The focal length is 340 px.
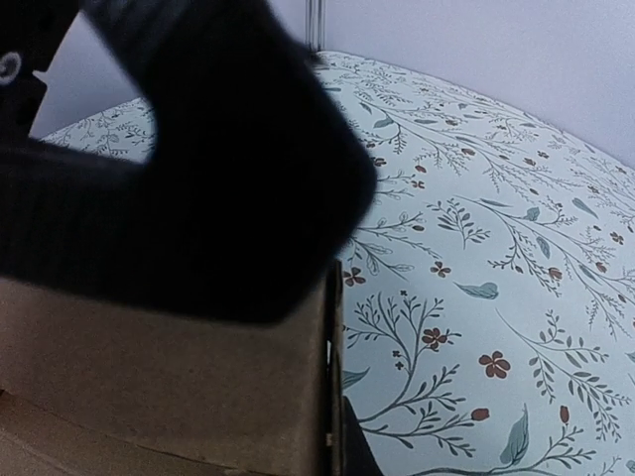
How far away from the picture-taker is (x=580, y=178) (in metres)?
0.294

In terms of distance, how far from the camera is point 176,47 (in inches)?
0.82

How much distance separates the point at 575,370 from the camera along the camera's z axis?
0.456 feet

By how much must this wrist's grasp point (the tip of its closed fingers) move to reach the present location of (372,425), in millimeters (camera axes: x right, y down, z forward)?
(22, 29, 36)

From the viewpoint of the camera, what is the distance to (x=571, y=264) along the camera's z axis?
199 millimetres

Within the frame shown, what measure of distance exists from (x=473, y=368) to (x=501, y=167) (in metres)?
0.225

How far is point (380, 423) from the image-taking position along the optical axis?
0.129 m

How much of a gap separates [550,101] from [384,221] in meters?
0.396

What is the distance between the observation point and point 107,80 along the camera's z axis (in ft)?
1.418

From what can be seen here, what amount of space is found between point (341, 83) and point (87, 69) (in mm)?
403

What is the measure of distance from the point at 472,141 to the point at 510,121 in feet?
0.411

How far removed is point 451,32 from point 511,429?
564 millimetres

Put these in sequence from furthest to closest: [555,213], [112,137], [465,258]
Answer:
[112,137] > [555,213] > [465,258]

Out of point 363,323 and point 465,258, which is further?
point 465,258

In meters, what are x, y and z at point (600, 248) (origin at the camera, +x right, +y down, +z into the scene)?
(0.231, 0.010, 0.211)

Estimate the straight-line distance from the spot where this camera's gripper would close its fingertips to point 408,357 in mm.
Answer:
74

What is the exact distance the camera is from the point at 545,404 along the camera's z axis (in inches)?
5.03

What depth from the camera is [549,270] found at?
0.195 meters

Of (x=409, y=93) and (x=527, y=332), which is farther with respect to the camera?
(x=409, y=93)

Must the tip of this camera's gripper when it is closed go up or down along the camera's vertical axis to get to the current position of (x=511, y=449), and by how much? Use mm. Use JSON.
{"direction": "down", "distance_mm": 44}

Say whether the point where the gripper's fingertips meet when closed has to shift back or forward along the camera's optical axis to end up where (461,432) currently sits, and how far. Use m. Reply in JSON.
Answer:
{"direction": "forward", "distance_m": 0.030}

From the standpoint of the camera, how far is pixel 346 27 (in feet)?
2.015

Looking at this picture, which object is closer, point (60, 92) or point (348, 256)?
point (348, 256)

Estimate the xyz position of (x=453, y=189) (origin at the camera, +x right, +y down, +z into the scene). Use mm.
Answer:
(111, -38, 262)

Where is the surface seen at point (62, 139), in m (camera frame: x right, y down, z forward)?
(-0.352, -0.132, 0.359)

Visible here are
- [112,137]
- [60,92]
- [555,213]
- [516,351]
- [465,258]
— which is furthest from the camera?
[60,92]

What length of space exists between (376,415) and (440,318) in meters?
0.065
